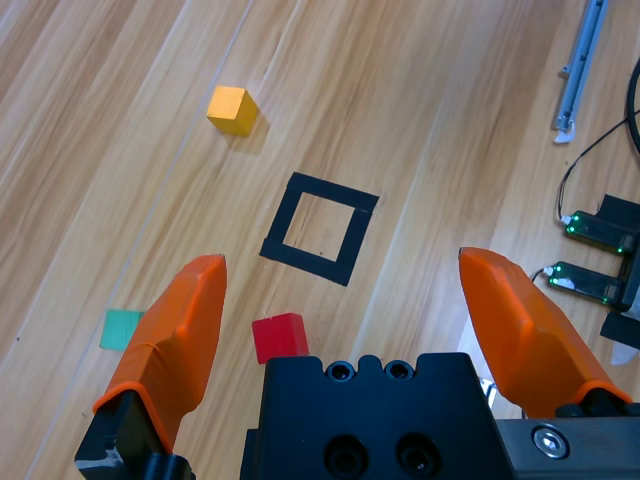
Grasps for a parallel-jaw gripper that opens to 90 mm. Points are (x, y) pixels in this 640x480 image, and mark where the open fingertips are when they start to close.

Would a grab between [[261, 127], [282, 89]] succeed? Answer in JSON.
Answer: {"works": false, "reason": "misses"}

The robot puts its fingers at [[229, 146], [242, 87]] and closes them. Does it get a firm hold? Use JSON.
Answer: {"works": true}

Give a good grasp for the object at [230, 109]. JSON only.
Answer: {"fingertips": [[208, 137], [268, 101]]}

